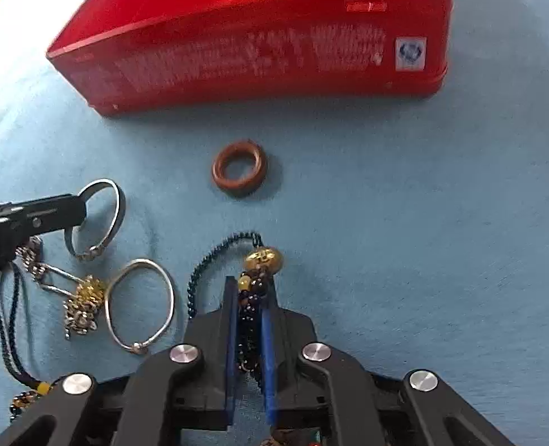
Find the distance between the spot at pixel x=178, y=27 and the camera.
0.153 meters, roughly.
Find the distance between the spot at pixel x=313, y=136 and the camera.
0.172 meters, roughly.
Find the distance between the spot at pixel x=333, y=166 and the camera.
0.163 meters, roughly.
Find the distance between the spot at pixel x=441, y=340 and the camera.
0.122 meters, roughly.
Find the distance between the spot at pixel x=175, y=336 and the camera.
0.150 meters, roughly.
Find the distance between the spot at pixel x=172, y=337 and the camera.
0.150 meters, roughly.
